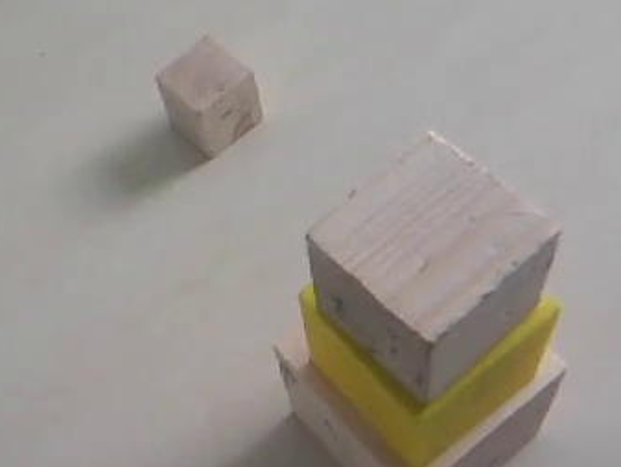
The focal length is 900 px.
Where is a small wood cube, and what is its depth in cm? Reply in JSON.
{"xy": [432, 261], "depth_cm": 24.9}
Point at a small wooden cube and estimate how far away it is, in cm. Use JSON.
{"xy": [207, 85], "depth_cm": 48.3}
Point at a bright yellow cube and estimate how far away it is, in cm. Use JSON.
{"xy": [419, 431], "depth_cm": 29.0}
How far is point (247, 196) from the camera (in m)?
0.497
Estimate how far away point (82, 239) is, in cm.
50.4
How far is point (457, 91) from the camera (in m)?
0.505
